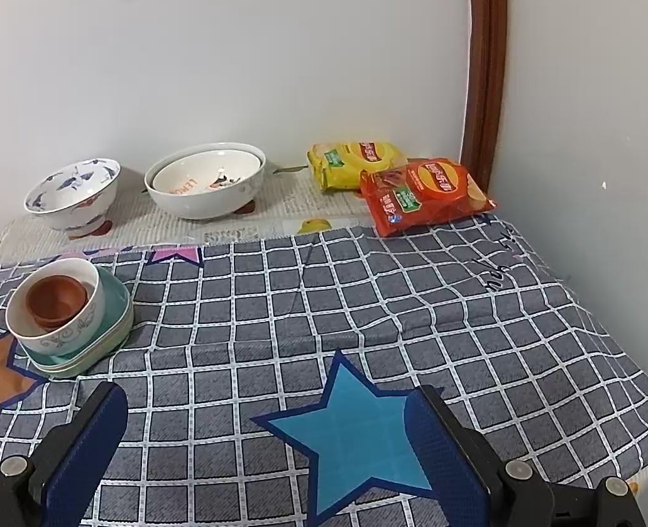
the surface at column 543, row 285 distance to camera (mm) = 449
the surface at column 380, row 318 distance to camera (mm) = 409
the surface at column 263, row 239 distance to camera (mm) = 530
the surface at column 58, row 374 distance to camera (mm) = 324
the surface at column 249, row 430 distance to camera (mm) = 315
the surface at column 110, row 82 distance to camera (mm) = 547
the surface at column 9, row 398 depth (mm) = 308
